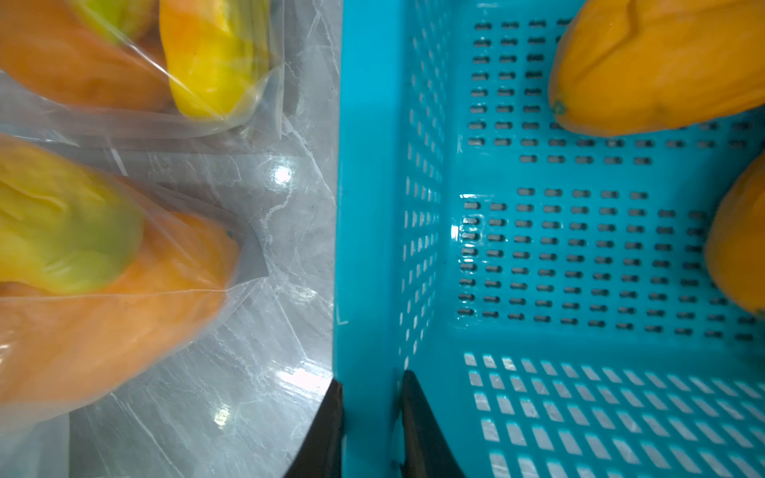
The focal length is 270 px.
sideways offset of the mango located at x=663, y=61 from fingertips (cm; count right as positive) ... 10.7
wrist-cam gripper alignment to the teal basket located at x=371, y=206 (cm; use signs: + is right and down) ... (-0.1, -6.3)
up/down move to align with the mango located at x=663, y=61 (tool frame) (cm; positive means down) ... -9.7
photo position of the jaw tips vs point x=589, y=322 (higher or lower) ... lower
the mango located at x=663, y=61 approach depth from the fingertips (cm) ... 5.4
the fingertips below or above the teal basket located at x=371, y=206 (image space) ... below
